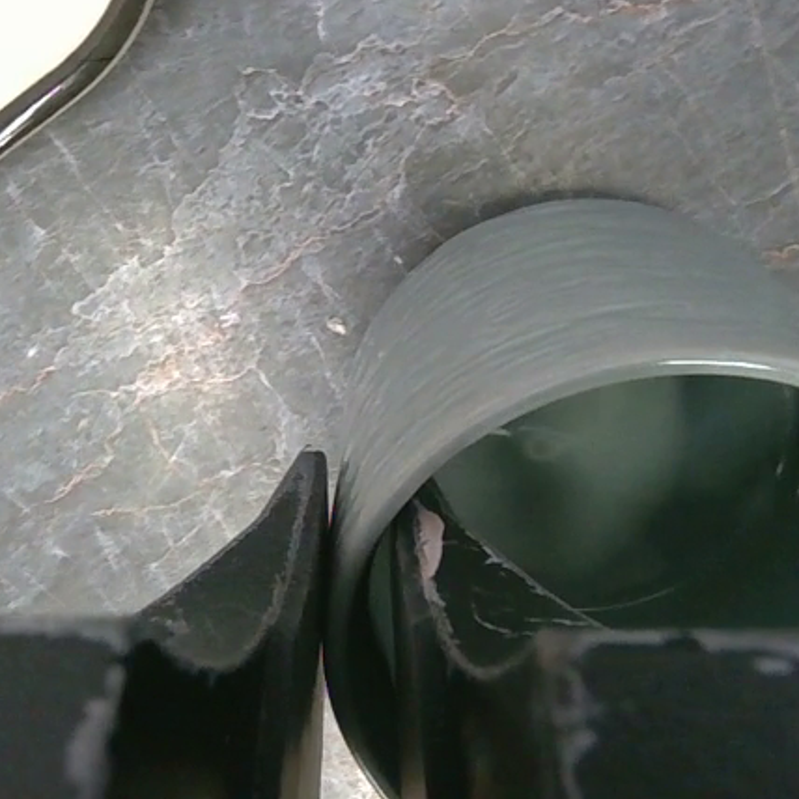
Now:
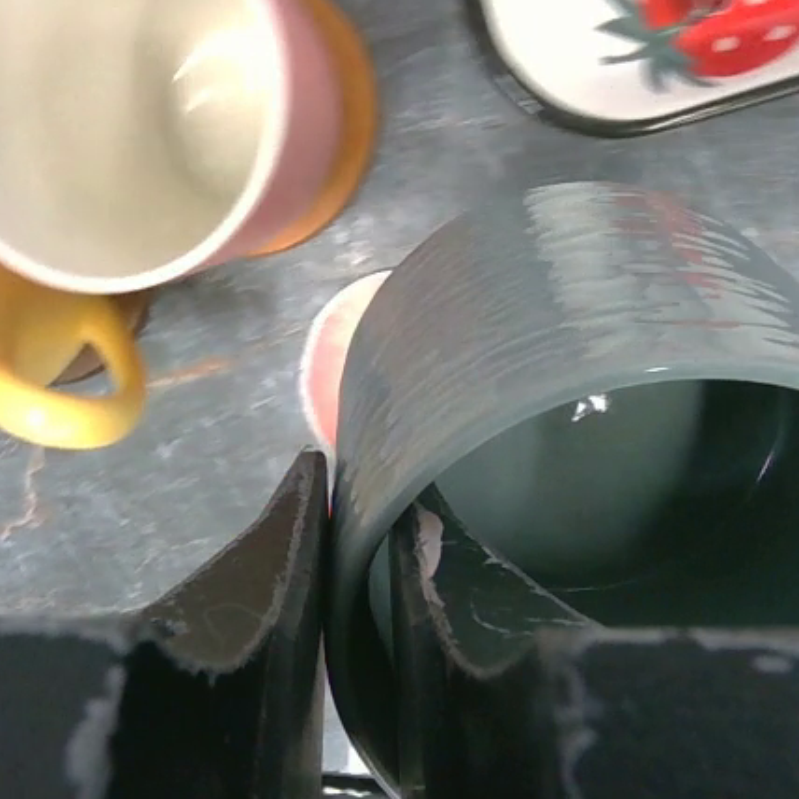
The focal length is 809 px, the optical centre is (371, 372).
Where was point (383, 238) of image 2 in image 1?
out of view
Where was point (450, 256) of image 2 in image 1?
moved
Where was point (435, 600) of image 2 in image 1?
on the gripper
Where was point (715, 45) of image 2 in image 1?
out of view
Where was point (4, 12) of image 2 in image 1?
out of view
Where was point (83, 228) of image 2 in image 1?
out of view
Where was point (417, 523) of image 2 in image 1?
on the gripper
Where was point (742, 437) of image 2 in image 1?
moved
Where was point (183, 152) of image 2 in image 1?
out of view
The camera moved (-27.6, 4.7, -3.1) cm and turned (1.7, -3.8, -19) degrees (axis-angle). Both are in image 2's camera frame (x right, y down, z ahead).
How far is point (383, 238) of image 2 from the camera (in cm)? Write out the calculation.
Same point in image 1: out of view, so can't triangulate
Depth by eye ≈ 26.6 cm
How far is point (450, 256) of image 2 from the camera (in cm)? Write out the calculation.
Same point in image 1: it moved, so can't triangulate
Depth by eye ≈ 14.6 cm
